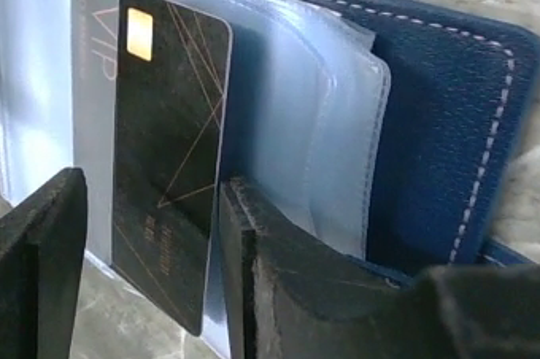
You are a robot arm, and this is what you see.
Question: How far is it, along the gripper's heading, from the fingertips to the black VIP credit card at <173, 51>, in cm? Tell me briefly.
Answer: 1.5cm or so.

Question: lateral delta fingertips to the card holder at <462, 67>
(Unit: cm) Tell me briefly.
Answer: It comes to 5.3cm right.

